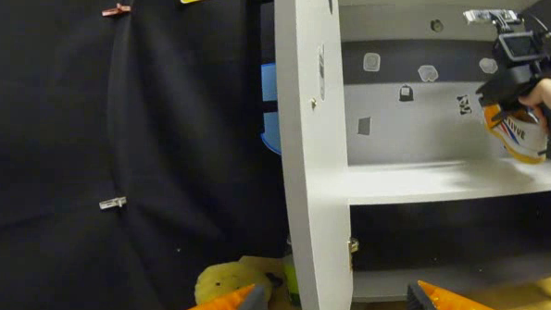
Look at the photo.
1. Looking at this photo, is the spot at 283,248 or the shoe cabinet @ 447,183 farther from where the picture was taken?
the spot at 283,248
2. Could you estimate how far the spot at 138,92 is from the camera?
approx. 914 mm
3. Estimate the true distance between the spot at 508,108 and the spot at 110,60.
approx. 1121 mm
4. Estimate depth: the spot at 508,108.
approx. 346 mm
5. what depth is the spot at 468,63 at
approx. 566 mm
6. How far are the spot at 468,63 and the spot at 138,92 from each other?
approx. 991 mm
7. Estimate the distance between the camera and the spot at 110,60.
approx. 874 mm
